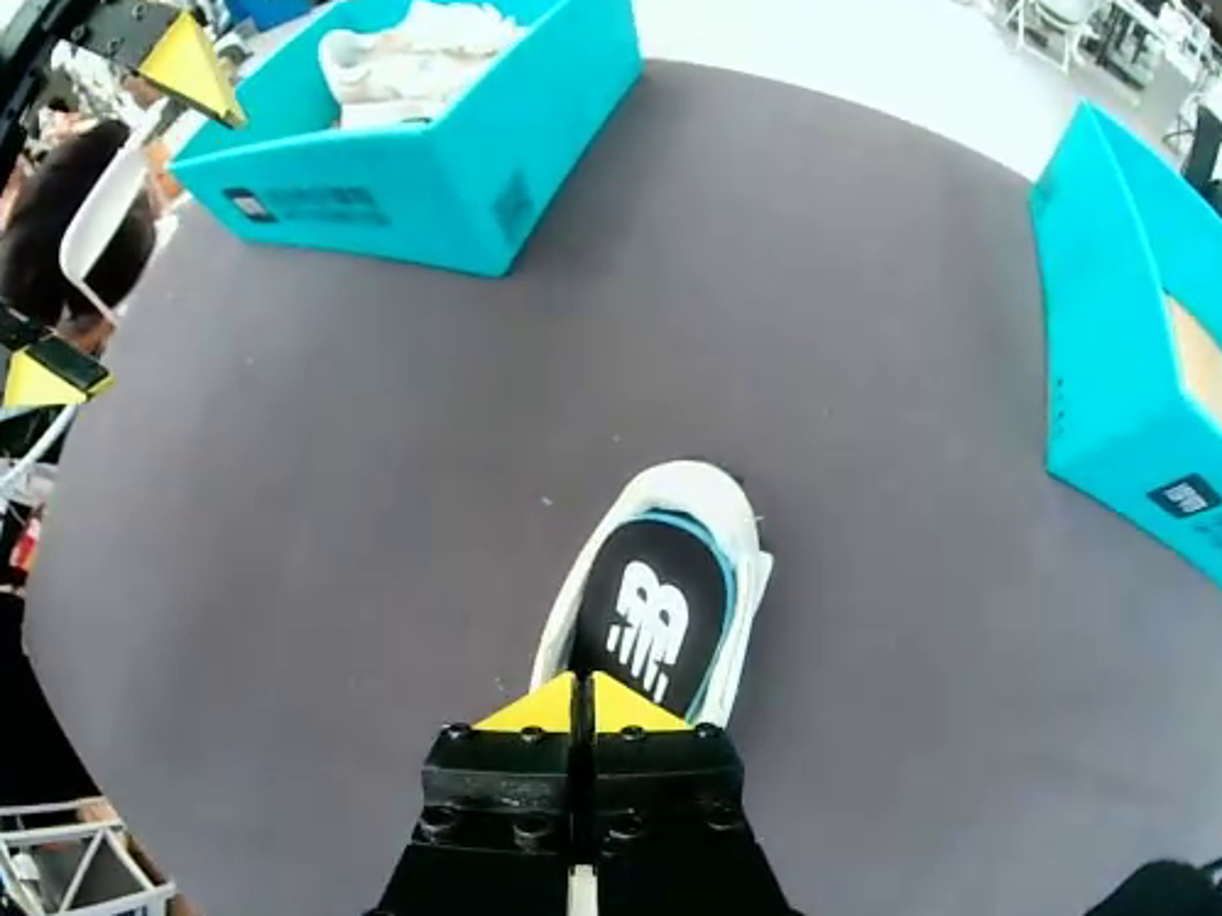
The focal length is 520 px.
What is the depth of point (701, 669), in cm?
18.4
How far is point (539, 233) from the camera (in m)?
0.352
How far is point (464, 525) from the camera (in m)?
0.305
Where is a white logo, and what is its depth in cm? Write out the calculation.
Position in the image: (655, 613)
Endpoints: (615, 623), (682, 640)
Size in pixels = sqrt((682 - 615)**2 + (640 - 623)**2) = 69 px
Actual size ~ 2.7 cm
Depth = focal length * actual size / size in pixels = 520 * 2.7 / 69 = 20.3 cm
